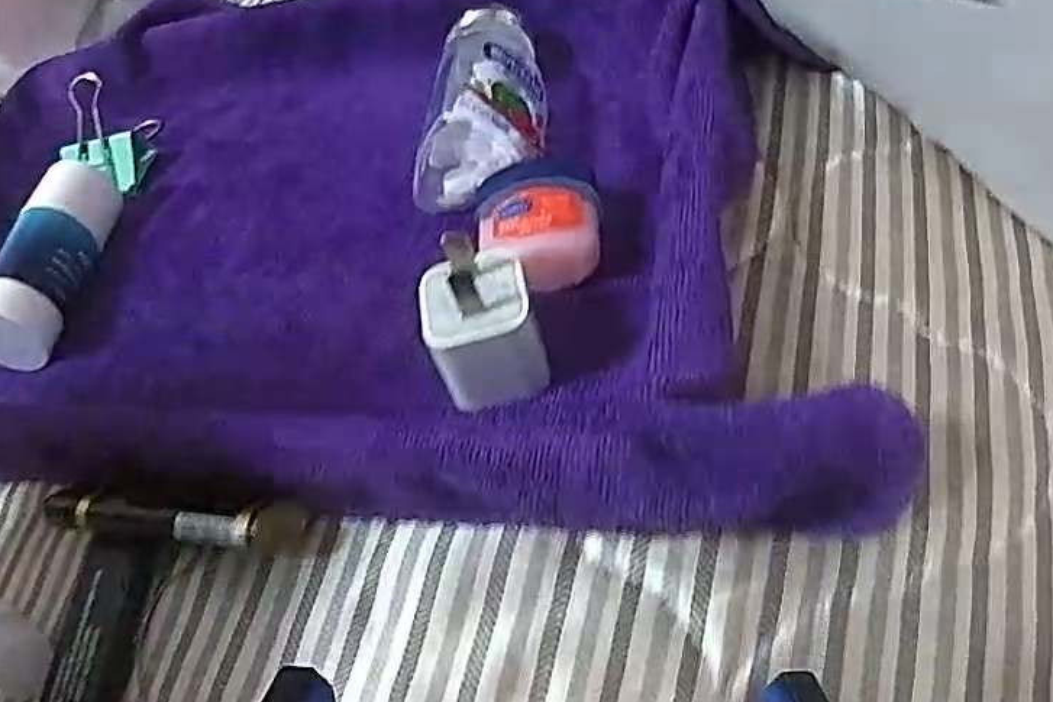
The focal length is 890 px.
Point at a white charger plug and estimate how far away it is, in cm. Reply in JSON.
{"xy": [483, 335], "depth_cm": 20.8}
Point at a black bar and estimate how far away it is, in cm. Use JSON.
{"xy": [96, 657], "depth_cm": 20.8}
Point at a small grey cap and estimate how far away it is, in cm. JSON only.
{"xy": [5, 646], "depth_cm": 20.7}
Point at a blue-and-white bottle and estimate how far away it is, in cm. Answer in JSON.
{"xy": [45, 267], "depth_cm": 26.8}
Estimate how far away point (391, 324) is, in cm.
25.4
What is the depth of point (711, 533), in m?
0.202
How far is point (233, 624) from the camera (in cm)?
21.7
